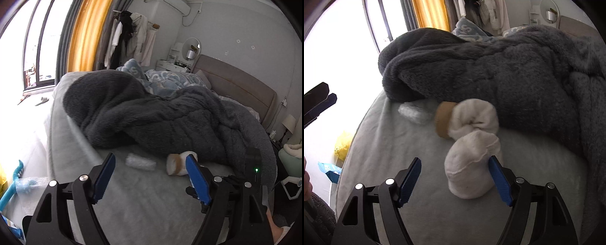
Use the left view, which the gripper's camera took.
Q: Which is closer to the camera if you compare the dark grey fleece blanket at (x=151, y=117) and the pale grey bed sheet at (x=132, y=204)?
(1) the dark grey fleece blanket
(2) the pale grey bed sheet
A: (2)
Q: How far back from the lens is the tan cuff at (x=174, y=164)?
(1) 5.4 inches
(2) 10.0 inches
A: (2)
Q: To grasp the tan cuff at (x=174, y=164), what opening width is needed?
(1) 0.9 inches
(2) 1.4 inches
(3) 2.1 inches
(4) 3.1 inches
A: (2)
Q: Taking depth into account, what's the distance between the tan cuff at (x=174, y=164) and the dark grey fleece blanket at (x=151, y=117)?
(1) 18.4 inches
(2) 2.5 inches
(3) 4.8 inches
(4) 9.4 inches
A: (3)
